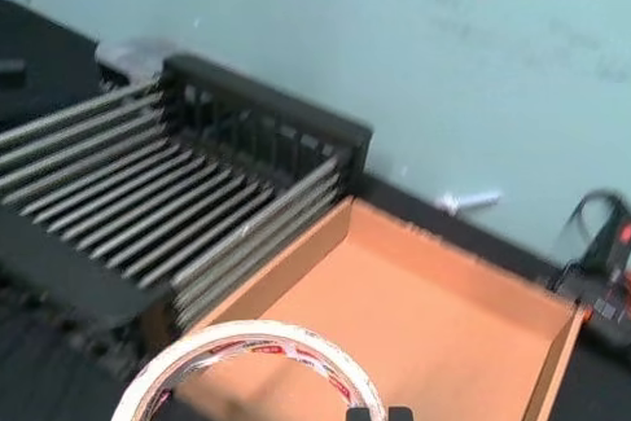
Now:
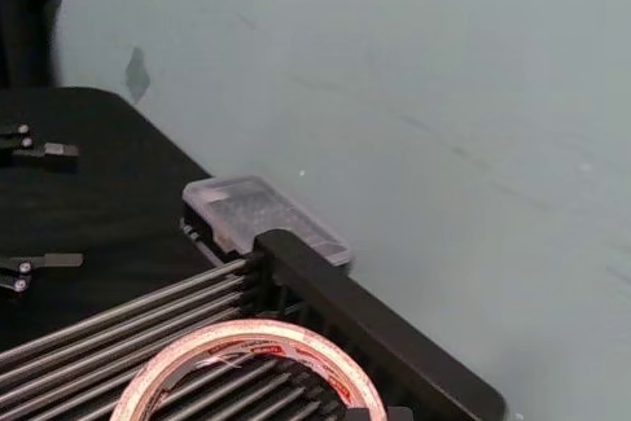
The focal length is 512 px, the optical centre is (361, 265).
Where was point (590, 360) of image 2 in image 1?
[437, 99]
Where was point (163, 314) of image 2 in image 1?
[102, 123]
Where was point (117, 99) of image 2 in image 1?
[9, 3]
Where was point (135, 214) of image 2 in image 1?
[58, 86]
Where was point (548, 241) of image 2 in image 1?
[389, 11]
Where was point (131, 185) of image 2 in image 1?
[47, 67]
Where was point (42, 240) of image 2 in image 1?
out of view
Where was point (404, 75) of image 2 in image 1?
out of view
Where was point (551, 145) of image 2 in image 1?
out of view
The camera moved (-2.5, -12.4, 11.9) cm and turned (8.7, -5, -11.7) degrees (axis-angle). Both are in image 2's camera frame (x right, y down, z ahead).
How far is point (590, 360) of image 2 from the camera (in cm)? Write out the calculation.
Same point in image 1: (437, 99)
Lens distortion: small
With the camera's turn undone = (437, 99) rotated by (-8.7, 5, 11.7) degrees = (504, 201)
Disparity in y = 201 - 360 = -159 px
Pixels from centre = 201 - 265 = -64 px
Depth = (focal length * move down - pixels from centre * move ahead) / disparity = (512 * (-12.4) - (-64) * 11.9) / (-159) = (-6348.8 - (-761.6)) / (-159) = -5587.2 / (-159) = 35.1 cm
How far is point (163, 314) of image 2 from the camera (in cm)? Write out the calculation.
Same point in image 1: (102, 123)
Lens distortion: small
With the camera's turn undone = (102, 123) rotated by (-8.7, 5, 11.7) degrees = (187, 166)
Disparity in y = 166 - 314 = -148 px
Pixels from centre = 166 - 265 = -99 px
Depth = (focal length * move down - pixels from centre * move ahead) / disparity = (512 * (-12.4) - (-99) * 11.9) / (-148) = (-6348.8 - (-1178.1)) / (-148) = -5170.7 / (-148) = 34.9 cm
